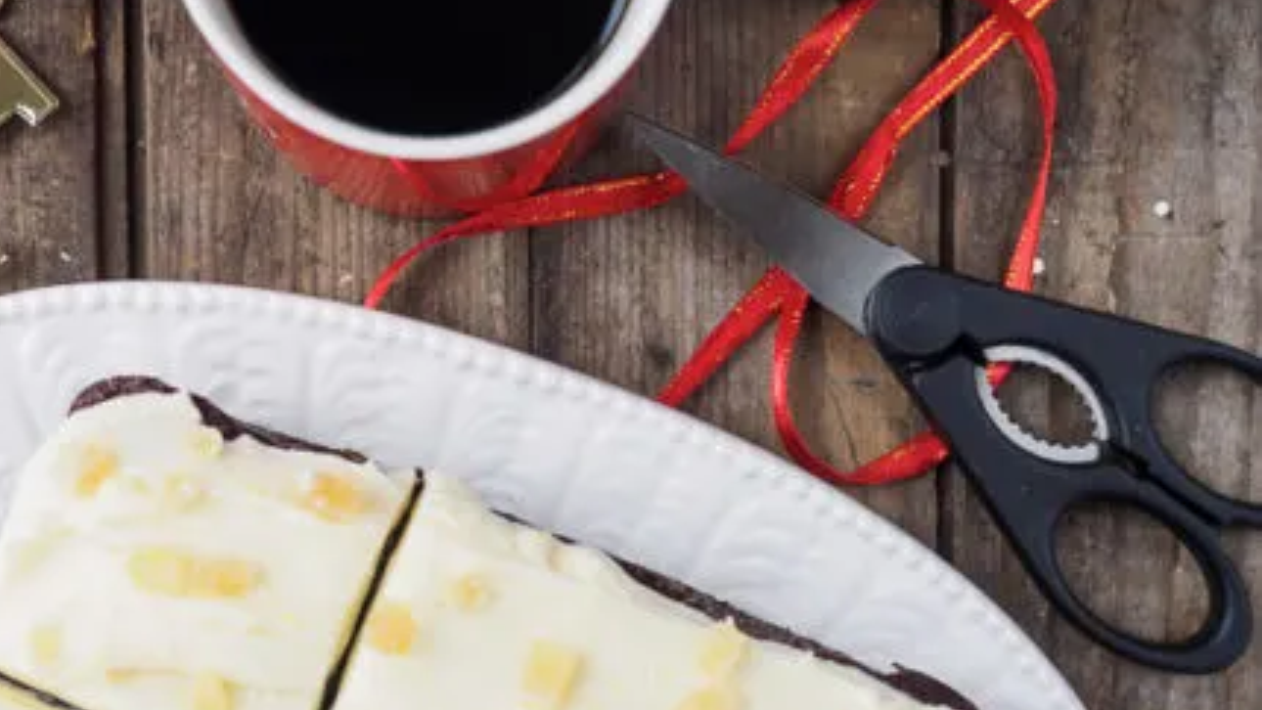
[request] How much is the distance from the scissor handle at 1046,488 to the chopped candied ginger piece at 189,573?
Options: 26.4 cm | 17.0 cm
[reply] 17.0 cm
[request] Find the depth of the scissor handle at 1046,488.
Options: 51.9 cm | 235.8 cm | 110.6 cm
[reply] 51.9 cm
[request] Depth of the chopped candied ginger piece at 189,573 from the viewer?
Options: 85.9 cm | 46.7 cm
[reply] 46.7 cm
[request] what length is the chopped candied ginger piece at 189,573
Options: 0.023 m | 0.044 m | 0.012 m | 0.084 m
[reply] 0.023 m
